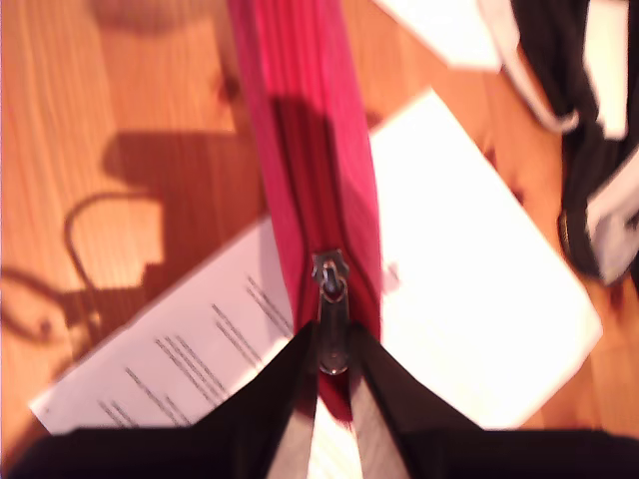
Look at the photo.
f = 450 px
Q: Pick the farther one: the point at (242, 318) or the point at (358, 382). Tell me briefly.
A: The point at (242, 318) is further.
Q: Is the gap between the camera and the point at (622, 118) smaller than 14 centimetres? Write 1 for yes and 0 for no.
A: 0
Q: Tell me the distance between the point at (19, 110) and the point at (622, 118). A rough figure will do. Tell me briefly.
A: About 38 centimetres, straight-line.
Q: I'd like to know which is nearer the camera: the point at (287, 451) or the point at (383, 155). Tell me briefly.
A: Closer: the point at (287, 451)
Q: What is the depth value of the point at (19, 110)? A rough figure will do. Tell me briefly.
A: Around 24 centimetres.
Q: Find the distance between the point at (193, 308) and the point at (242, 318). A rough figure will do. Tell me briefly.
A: Looks like 3 centimetres.
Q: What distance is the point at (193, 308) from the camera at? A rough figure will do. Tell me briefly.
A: The point at (193, 308) sits about 26 centimetres away.
